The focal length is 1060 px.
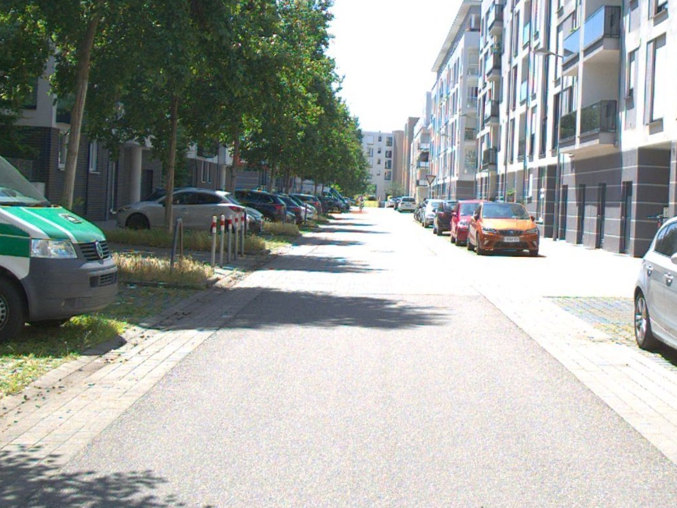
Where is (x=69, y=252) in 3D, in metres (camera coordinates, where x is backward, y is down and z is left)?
(-10.47, -0.02, 2.62)

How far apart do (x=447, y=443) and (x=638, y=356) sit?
4553 millimetres

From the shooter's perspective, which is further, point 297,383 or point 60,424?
point 297,383

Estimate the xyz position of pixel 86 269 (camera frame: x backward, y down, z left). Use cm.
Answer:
(-1046, 14, 245)

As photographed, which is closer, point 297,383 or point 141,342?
point 297,383

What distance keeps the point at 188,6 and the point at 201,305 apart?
6418 mm

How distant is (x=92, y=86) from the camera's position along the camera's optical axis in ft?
63.6

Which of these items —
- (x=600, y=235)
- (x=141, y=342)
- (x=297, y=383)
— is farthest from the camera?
(x=600, y=235)

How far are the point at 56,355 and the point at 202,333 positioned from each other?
7.27 feet

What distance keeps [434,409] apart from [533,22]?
46230 millimetres

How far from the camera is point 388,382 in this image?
8.83 meters

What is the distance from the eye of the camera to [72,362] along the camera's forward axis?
966 centimetres

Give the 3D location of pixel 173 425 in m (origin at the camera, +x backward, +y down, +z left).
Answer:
(-7.06, 1.07, 1.08)

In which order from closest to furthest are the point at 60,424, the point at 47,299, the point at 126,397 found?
the point at 60,424
the point at 126,397
the point at 47,299

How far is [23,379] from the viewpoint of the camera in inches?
336

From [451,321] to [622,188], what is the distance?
2046 cm

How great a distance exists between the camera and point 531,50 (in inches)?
2034

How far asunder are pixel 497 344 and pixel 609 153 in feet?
79.7

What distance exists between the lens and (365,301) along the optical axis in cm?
1576

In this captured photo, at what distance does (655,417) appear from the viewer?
7459mm

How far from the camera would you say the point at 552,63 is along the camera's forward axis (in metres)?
45.6

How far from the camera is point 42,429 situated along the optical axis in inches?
278

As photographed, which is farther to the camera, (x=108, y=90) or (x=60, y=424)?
(x=108, y=90)
